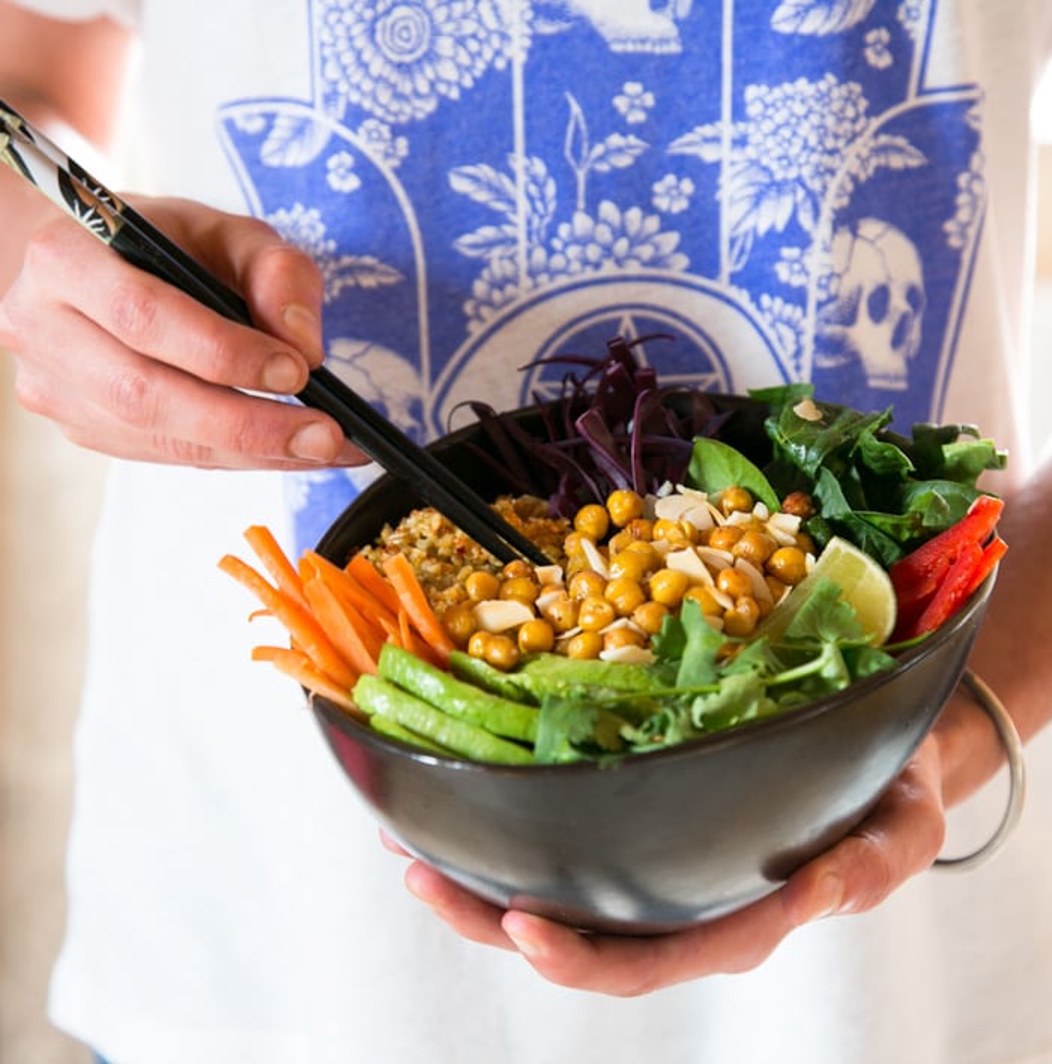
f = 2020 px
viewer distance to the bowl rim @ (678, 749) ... 19.9 inches
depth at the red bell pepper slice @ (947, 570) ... 22.6 inches
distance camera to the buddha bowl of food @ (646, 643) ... 22.1 inches
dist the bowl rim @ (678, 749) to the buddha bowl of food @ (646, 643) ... 2.3 inches
